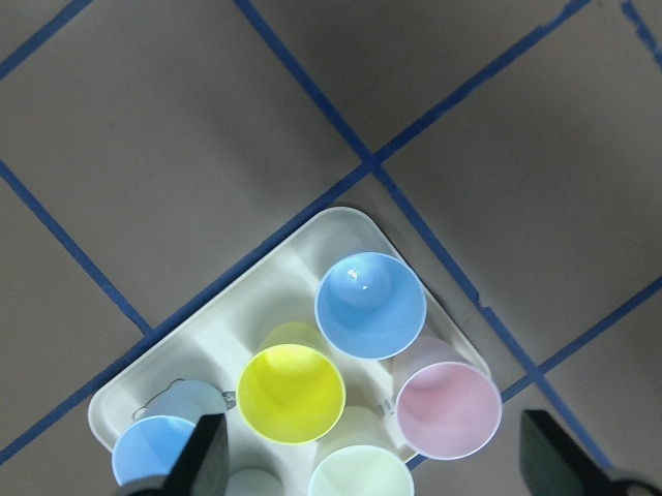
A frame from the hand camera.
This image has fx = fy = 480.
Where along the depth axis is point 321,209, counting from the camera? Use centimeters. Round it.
37

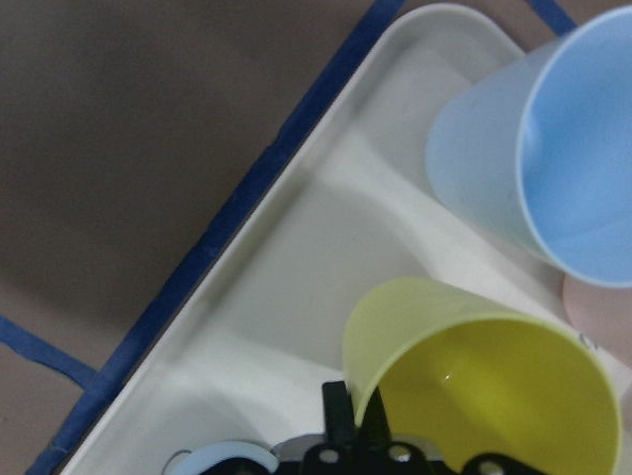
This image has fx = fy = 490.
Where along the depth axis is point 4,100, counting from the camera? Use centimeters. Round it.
18

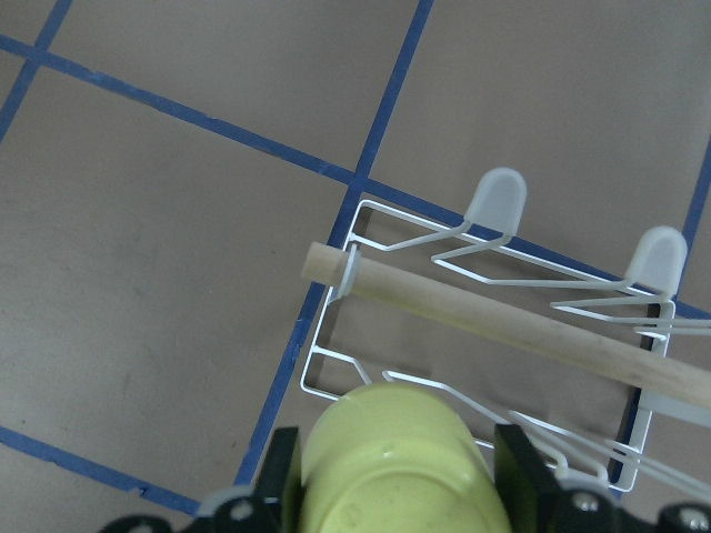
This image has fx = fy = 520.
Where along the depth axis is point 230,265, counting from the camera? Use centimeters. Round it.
34

